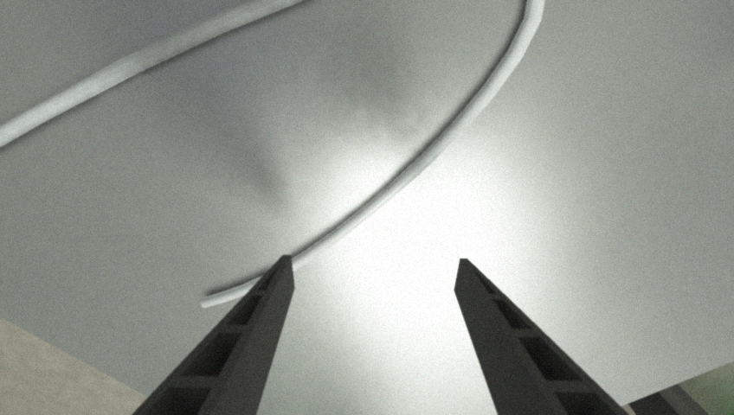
> how far sideways is point (419, 125) from the tool tip
[cm]
Right 1.9 centimetres
> Distance, please: fingertips to point (150, 214). [cm]
11.3 centimetres
> Point (419, 125) - up or down from the gripper's centerline in the wrist image?
Up
